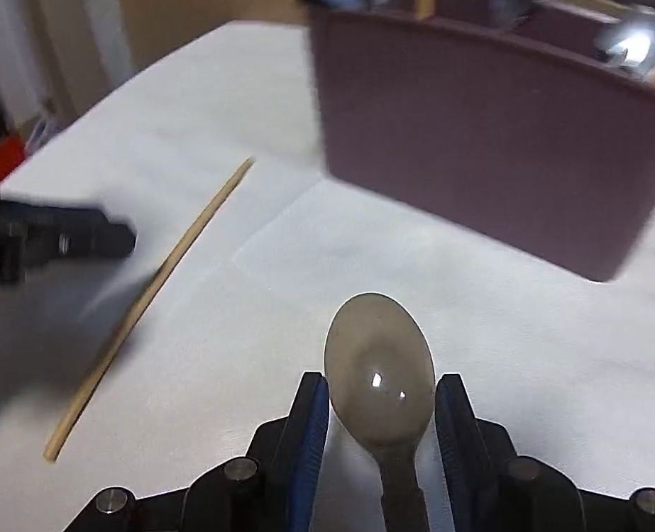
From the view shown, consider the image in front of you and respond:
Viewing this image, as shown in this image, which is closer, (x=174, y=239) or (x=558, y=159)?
(x=558, y=159)

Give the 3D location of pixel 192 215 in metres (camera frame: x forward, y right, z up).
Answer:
(0.240, -0.077, 0.029)

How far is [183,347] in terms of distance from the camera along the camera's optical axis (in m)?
0.184

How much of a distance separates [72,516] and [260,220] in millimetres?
173

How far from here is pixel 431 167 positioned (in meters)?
0.200

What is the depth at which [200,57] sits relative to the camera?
39.6cm

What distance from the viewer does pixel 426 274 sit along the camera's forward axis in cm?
19.7

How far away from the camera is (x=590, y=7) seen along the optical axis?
25.3 cm

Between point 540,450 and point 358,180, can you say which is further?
point 358,180

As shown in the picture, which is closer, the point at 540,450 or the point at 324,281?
the point at 540,450

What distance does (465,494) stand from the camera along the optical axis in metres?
0.071

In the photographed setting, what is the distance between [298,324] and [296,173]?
10.5 centimetres

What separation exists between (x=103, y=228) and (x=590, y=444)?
0.747 ft

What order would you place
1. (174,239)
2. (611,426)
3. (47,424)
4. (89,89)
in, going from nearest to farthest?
(611,426), (47,424), (174,239), (89,89)

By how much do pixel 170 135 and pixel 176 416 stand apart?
21.6 cm

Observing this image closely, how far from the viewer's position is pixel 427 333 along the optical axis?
177mm

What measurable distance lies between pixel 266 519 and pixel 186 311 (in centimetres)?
14.2

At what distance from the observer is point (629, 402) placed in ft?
0.458

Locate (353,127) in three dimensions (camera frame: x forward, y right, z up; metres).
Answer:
(0.213, 0.012, 0.070)

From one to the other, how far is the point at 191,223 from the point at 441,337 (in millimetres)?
148

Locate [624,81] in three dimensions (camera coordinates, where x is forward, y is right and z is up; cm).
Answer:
(11.5, 10.0, 6.5)

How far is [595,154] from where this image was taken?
0.142 meters

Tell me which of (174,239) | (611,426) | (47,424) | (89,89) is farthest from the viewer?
(89,89)
